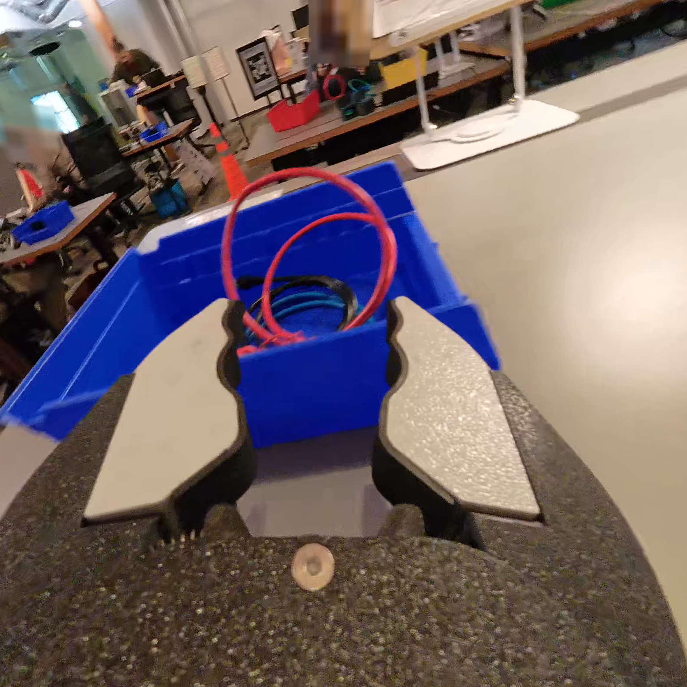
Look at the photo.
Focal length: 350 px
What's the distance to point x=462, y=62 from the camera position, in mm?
~1669 mm

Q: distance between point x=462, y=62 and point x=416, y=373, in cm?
~214.9 cm

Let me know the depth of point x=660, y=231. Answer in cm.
~31.0 cm

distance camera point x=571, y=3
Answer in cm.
~168.6 cm

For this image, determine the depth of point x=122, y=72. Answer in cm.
~438.1 cm

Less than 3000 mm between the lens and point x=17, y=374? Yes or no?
yes

